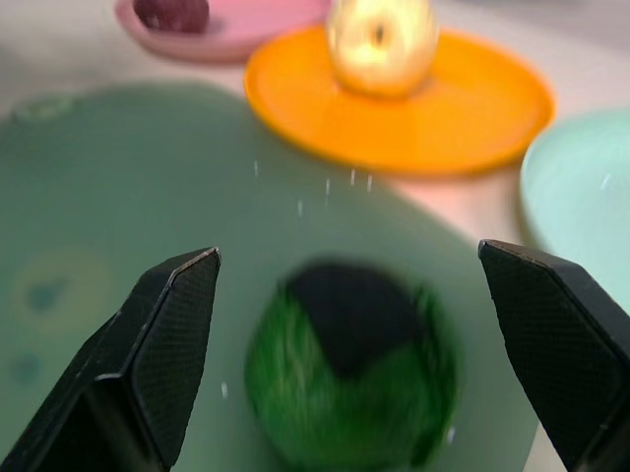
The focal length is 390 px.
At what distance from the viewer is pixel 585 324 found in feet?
0.203

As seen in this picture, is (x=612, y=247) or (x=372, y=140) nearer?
(x=612, y=247)

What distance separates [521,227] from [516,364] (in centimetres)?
11.8

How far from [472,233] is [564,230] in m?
0.039

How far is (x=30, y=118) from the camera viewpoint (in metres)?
0.239

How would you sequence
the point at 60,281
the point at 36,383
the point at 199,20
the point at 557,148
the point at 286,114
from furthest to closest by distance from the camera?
the point at 199,20, the point at 286,114, the point at 557,148, the point at 60,281, the point at 36,383

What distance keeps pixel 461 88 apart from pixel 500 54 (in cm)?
4.2

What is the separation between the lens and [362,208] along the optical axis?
19.0 centimetres

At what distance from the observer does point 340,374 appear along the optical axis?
3.33 inches

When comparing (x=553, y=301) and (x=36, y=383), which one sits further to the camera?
(x=36, y=383)

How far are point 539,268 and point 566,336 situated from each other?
0.53 inches

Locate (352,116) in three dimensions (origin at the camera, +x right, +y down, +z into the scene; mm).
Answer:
(26, -75, 248)

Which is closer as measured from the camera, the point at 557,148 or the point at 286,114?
the point at 557,148

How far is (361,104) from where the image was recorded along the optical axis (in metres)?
0.258

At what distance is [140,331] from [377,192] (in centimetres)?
15.6

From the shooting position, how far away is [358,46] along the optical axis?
0.225 m

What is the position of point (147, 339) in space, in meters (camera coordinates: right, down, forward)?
(-0.026, 0.017, 0.061)

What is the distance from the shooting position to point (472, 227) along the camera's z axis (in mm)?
185

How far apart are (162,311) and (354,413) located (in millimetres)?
46

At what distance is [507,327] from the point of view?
8.9 cm

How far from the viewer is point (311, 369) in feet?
0.280

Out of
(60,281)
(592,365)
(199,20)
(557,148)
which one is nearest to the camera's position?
(592,365)

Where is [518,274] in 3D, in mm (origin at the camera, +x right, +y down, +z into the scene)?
(44, 9, 82)
